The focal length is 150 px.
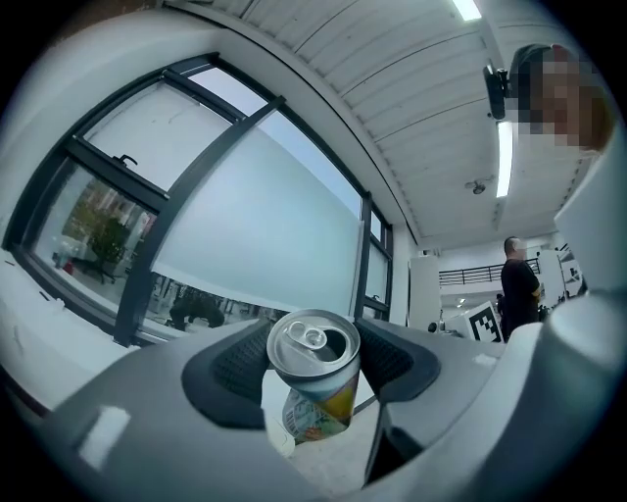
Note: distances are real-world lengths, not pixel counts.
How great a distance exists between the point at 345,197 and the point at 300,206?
2.556ft

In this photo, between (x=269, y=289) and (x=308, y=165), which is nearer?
(x=269, y=289)

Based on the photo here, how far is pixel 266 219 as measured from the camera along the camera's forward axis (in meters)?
0.961

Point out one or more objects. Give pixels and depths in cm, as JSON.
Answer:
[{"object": "drink can", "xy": [316, 377], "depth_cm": 6.2}]

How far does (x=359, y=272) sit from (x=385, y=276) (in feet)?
2.762

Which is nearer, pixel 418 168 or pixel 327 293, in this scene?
pixel 327 293

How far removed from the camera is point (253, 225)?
0.887m

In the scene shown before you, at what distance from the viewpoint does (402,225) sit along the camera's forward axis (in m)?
2.539

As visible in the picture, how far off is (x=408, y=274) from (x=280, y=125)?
8.468 feet

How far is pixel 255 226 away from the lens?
0.897m

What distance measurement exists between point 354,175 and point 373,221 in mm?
787

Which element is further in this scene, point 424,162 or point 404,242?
point 404,242

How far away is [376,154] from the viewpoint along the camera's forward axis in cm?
162.9

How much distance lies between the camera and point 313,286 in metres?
1.159

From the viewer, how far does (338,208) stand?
1.570m

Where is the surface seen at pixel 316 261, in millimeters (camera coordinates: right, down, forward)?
(35, 107, 1226)

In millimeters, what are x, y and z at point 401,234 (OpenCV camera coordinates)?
(1623, -252, 2463)

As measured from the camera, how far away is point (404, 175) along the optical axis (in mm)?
1937
